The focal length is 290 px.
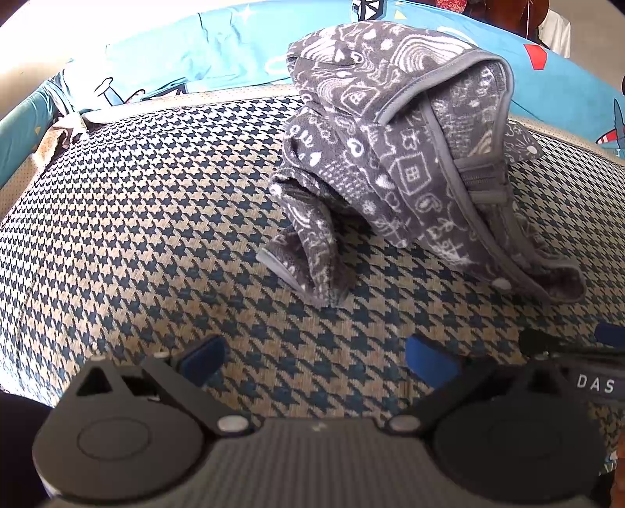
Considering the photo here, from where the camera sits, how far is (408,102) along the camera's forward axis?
0.506 feet

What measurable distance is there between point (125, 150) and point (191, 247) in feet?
0.899

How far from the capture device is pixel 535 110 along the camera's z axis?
0.365 meters

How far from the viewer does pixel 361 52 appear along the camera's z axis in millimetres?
168

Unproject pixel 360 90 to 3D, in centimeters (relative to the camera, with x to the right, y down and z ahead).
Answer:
(2.8, -11.6, 16.2)

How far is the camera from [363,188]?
0.647 feet

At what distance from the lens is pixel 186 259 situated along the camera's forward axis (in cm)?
23.0

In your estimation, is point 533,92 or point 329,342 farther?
point 533,92

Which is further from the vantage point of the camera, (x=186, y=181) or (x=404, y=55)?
(x=186, y=181)

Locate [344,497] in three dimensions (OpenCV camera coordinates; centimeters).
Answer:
(0.5, 4.0, 3.9)

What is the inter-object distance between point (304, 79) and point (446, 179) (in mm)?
141

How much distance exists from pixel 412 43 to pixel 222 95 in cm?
38.4

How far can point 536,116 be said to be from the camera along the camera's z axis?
0.373m

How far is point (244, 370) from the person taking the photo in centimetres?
18.0

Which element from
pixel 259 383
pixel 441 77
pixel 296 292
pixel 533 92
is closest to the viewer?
pixel 441 77

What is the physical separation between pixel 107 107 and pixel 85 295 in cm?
51.1

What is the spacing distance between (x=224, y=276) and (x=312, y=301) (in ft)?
0.249

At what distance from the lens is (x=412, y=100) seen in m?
0.153

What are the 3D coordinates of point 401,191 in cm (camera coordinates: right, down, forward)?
(5.4, -5.0, 17.7)

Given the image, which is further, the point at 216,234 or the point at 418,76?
the point at 216,234

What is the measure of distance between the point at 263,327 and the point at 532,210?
307 mm

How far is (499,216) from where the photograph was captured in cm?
14.3

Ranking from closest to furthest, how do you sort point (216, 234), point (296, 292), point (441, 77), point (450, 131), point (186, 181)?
point (441, 77) < point (450, 131) < point (296, 292) < point (216, 234) < point (186, 181)
